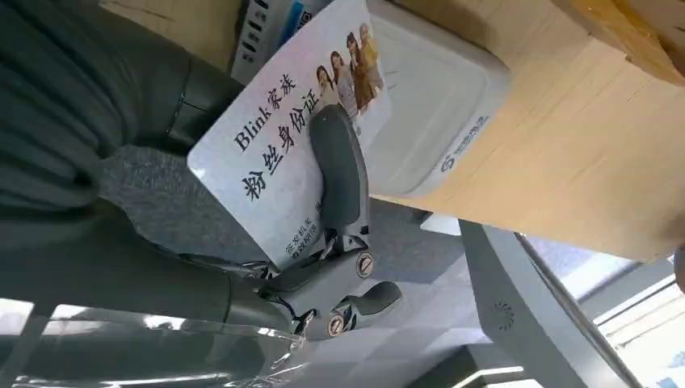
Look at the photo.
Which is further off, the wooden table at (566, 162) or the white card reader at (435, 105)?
It would be the wooden table.
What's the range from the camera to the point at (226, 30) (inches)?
It's roughly 5.3 inches from the lens.
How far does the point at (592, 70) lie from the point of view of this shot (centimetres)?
Close to 21.1 centimetres.
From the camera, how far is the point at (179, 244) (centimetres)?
Roughly 131.2 centimetres from the viewpoint.
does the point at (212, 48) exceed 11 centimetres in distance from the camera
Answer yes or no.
Yes.
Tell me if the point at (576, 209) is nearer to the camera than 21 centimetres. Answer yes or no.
No.
